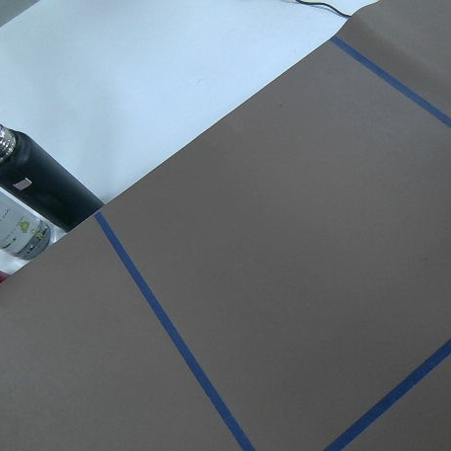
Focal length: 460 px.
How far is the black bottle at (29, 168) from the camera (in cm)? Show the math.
Physical size ≈ 6.5 cm
Endpoints: (9, 191), (44, 151)
Size in the image = √((44 − 9)² + (191 − 151)²) = 53 px
Distance = focal length × physical size / size in the image = 460 × 6.5 / 53 = 56.4 cm
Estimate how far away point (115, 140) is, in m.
0.787
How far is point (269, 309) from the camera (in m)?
0.492
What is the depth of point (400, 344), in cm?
44.8
